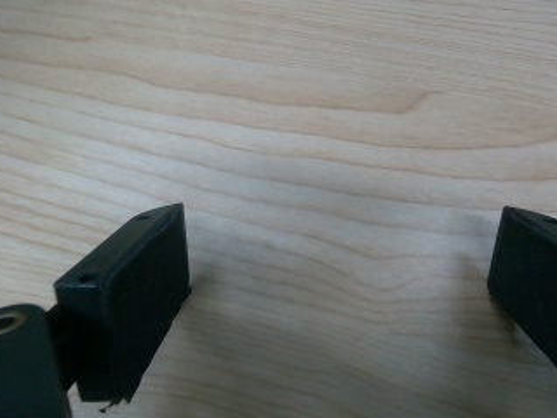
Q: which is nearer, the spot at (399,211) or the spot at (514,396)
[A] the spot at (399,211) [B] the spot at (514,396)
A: B
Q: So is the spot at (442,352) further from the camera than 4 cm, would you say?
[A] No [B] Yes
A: B
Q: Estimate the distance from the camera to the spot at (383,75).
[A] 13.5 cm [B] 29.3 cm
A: A
